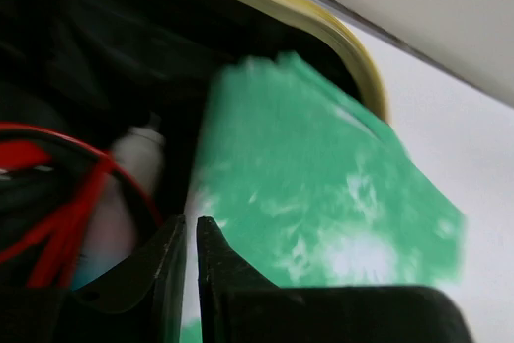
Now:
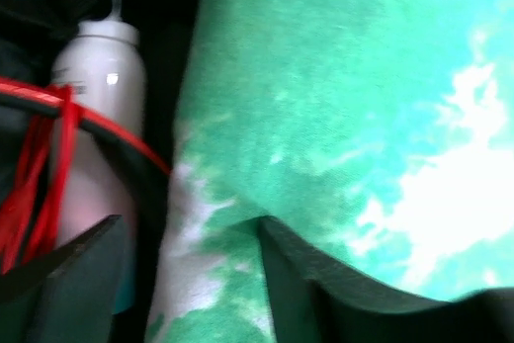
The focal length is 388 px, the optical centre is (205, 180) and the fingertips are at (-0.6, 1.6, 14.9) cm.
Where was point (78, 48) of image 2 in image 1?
[126, 139]
